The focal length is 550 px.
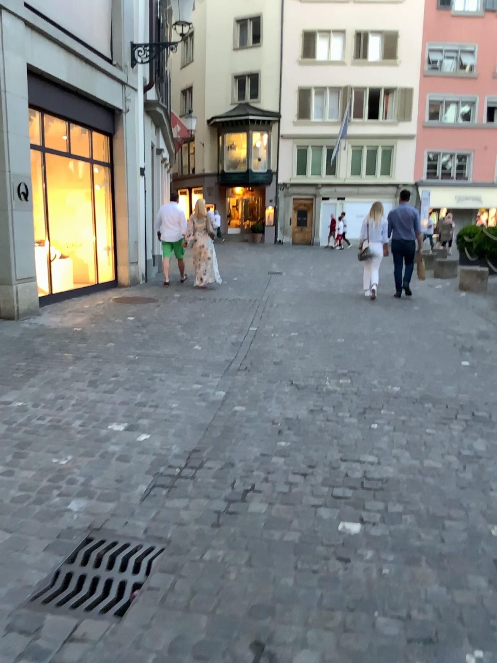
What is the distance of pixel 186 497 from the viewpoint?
2.69 m

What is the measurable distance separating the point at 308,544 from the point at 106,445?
1.47 metres

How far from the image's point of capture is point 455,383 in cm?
444

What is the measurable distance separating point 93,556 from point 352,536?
42.4 inches

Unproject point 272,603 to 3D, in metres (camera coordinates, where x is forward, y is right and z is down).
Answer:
(1.93, 0.09, 0.98)

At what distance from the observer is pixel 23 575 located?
2.10m

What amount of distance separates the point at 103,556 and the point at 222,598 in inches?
22.6

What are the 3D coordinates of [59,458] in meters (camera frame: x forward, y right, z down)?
(3.06, -1.05, 0.75)

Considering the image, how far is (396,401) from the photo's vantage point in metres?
4.02

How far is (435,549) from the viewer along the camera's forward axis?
2221 millimetres

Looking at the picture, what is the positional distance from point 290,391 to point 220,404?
60cm

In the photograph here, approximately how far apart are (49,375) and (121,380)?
60 cm

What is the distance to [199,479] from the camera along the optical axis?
2871mm

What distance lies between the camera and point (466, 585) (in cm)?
200

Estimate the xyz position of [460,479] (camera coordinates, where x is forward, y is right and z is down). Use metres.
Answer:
(2.81, 1.09, 0.79)

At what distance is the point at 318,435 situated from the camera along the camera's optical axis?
342 centimetres

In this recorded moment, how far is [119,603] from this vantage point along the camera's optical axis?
1.96 m

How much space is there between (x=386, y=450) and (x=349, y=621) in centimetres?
145
